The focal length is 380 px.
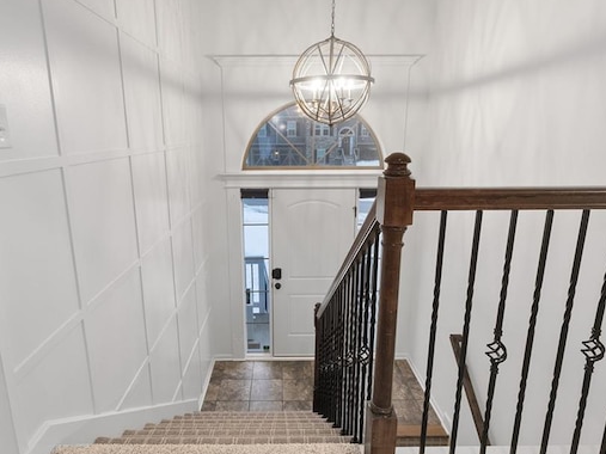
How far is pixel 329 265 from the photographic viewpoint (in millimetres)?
4468

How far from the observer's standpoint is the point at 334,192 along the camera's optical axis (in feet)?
13.9

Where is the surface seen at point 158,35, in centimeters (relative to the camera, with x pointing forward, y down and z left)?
(250, -129, 97)

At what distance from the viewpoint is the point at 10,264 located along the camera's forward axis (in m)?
1.14

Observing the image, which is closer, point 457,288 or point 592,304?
point 592,304

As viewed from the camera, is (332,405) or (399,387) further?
(399,387)

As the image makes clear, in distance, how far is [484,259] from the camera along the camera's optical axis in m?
2.84

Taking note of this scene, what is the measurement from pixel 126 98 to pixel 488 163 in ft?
8.04

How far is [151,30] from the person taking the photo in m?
2.36

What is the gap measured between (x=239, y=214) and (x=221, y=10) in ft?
6.72

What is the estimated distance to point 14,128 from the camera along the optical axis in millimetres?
1161

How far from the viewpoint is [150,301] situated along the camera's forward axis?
2.36m

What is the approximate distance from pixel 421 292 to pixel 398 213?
3503 millimetres

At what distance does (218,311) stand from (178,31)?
9.57ft

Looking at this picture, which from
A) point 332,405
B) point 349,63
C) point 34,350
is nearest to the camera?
point 34,350

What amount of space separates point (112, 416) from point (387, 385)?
1432mm

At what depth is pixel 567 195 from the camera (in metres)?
0.98

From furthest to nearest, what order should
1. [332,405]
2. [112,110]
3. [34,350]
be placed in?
[332,405], [112,110], [34,350]

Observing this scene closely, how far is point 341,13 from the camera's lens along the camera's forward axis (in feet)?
12.3

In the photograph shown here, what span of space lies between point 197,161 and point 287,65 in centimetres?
134

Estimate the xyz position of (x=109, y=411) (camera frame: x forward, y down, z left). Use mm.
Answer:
(1808, 882, 928)

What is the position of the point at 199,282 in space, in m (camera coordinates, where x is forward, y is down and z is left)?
(3.74, 0.55, 1.03)
